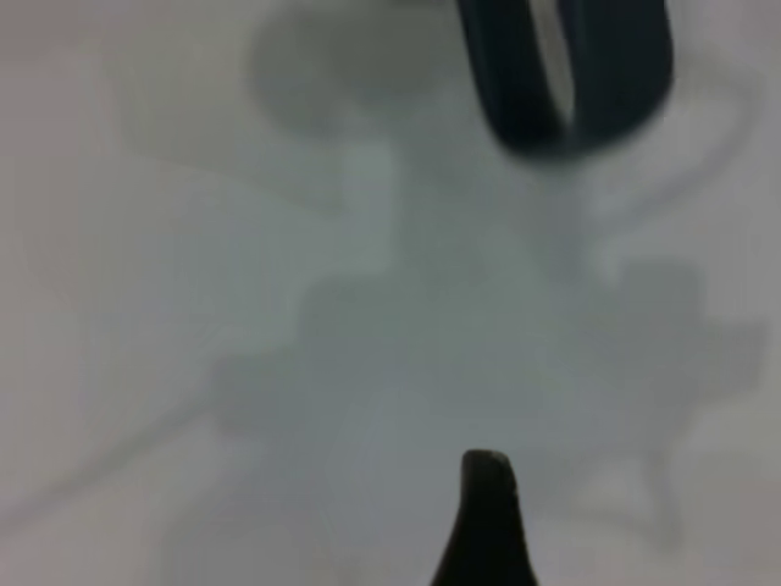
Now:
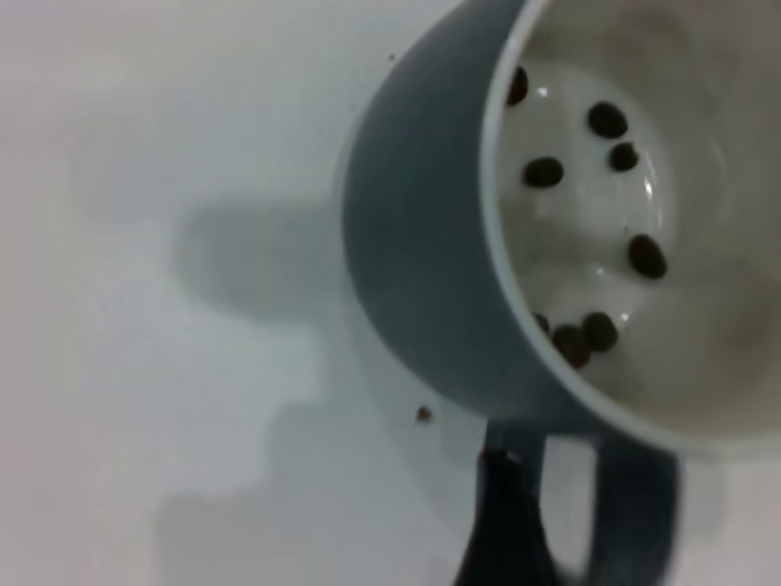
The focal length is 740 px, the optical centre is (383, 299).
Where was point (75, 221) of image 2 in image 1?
out of view
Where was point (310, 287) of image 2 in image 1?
out of view
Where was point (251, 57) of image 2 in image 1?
out of view
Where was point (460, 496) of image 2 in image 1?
out of view
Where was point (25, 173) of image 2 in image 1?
out of view
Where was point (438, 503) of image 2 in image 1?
out of view
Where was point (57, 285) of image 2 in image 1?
out of view
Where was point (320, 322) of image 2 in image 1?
out of view
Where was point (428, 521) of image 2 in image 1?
out of view
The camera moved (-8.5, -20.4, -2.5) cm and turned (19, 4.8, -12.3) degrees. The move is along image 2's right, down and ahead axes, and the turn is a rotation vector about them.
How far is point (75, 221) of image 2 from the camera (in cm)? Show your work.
In image 1: out of view, so can't triangulate
Depth by eye: about 17.8 cm
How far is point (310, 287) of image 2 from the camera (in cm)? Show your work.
In image 1: out of view, so can't triangulate
Depth by eye: about 18.9 cm
